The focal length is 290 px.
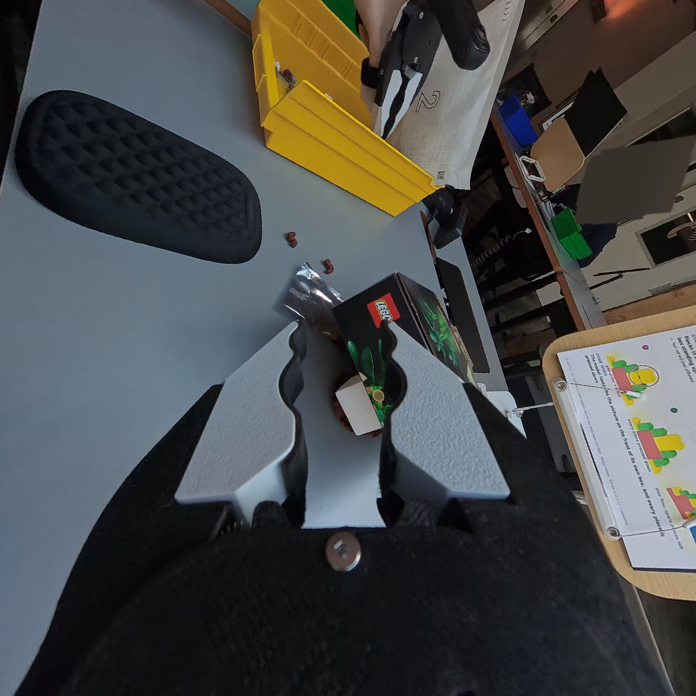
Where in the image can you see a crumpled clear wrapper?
[309, 291]

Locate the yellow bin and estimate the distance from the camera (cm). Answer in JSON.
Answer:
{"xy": [339, 150], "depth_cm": 40.5}

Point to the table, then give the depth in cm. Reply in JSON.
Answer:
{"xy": [113, 339], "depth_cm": 21.9}

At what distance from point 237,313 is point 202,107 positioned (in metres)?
0.26

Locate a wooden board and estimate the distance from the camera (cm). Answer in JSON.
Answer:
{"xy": [625, 566], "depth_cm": 37.2}

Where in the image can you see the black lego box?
(376, 320)

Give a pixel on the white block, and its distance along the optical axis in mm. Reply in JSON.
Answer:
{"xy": [357, 408], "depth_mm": 284}

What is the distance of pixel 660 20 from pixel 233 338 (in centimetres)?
772.9

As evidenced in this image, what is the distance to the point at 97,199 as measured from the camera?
225 mm

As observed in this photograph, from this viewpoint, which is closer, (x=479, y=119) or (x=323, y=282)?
(x=323, y=282)

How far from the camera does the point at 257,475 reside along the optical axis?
0.218ft

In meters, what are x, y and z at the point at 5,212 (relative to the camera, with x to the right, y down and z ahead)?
(-0.237, -0.094, 0.202)

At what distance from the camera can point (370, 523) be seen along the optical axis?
0.31 m

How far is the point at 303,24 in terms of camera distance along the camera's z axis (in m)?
0.42

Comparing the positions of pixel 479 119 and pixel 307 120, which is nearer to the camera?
pixel 307 120

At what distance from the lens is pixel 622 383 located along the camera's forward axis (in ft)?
1.34

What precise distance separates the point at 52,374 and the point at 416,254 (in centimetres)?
54.3

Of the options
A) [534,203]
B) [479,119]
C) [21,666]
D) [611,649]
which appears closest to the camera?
[611,649]

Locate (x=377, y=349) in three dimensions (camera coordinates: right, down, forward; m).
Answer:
(0.023, 0.001, 0.223)

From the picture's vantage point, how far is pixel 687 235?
3211 millimetres

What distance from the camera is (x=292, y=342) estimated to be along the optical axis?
11.6 cm

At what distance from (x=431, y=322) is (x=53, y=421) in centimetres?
27.9

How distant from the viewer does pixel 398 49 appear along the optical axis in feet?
1.16
